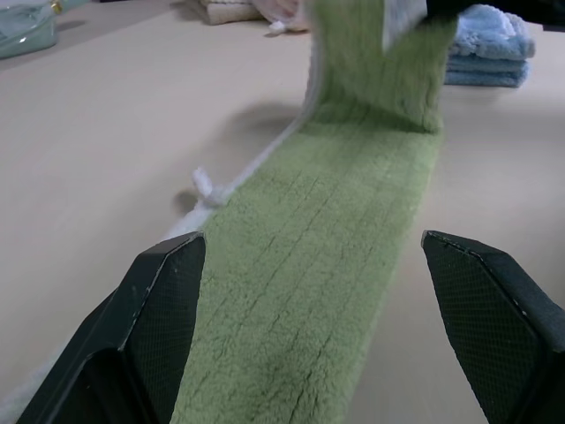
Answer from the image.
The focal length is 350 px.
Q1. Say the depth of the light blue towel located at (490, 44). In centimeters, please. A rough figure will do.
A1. 34 centimeters

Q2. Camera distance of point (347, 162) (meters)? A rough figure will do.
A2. 0.25 meters

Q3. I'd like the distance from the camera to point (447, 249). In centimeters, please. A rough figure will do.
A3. 9 centimeters

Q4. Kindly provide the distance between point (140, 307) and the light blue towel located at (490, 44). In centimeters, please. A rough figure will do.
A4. 40 centimeters

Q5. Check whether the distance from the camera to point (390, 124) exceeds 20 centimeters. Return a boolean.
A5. True

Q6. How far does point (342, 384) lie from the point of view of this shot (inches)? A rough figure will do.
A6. 5 inches

